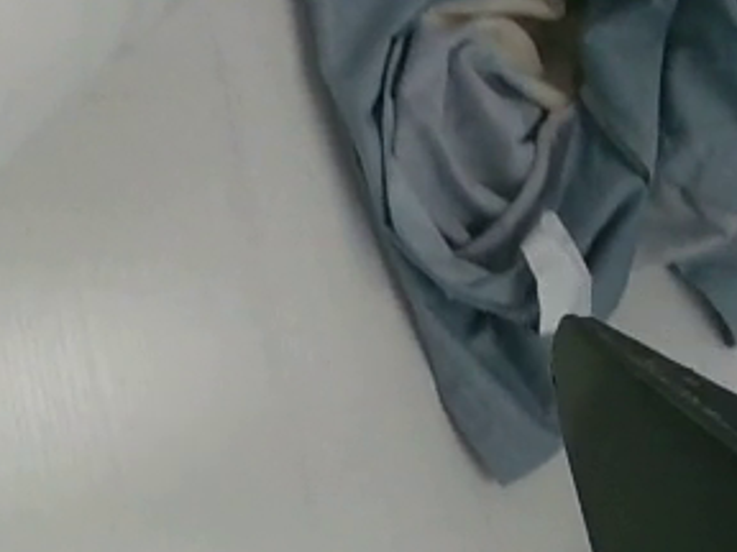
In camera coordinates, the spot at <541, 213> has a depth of 63.8 cm.
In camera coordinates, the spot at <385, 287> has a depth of 60.6 cm.
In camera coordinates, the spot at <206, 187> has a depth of 54.1 cm.
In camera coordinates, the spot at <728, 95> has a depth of 69.1 cm.
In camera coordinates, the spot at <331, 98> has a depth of 60.0 cm.
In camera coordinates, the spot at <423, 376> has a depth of 61.7 cm.
